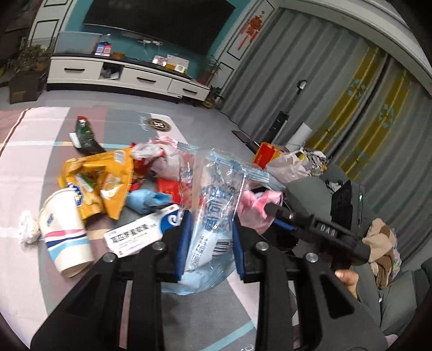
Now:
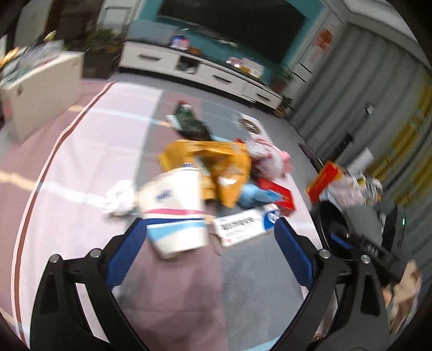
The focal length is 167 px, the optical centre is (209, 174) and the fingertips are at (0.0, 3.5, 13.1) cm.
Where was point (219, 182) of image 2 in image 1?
[101, 195]
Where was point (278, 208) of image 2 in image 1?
[180, 208]
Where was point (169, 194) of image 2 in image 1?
[52, 218]
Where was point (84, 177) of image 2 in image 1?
[5, 213]
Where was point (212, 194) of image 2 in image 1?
[97, 209]
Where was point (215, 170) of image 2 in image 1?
[98, 184]
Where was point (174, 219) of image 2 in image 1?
[59, 240]
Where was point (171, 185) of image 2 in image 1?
[52, 209]
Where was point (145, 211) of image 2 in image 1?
[44, 236]
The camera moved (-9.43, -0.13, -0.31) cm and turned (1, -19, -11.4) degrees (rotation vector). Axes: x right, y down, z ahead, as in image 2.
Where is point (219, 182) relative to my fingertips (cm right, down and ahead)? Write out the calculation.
In image 1: (101, 195)
Lens distortion: too large to triangulate
Depth: about 23.3 cm
Right of the camera = (x - centre x) * depth / focal length = (219 - 209) * 23.3 / 167 = 1.4 cm
Down from the camera = (y - centre y) * depth / focal length = (182 - 174) * 23.3 / 167 = 1.1 cm
Offset = (right, down, depth) - fingertips = (1.4, 1.1, 23.3) - (0.0, 3.5, 13.1) = (1.4, -2.4, 10.2) cm
Is that point where the fingertips would close? no
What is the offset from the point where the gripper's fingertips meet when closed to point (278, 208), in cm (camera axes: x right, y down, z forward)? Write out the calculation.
In image 1: (180, 208)
Lens distortion: too large to triangulate
Depth: about 29.5 cm
Right of the camera: about 13.1 cm
Down from the camera: about 6.6 cm
Offset = (right, down, depth) - fingertips = (13.1, 6.6, 29.5) - (0.0, 3.5, 13.1) = (13.1, 3.1, 16.4) cm
Is that point where the fingertips would close? no
